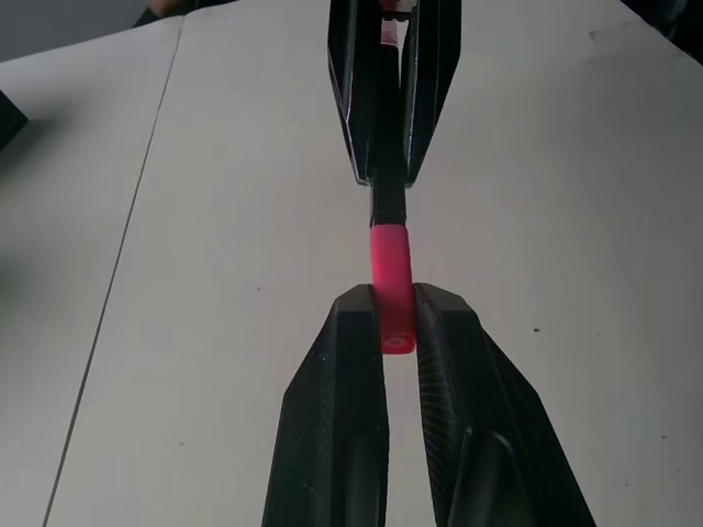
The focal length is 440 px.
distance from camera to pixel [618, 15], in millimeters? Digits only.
316

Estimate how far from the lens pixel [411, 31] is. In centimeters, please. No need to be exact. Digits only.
11

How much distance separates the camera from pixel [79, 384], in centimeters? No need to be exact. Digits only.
22

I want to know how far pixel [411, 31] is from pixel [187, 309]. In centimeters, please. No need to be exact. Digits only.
18

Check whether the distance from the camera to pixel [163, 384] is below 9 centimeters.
nope

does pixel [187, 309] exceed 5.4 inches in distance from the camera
yep

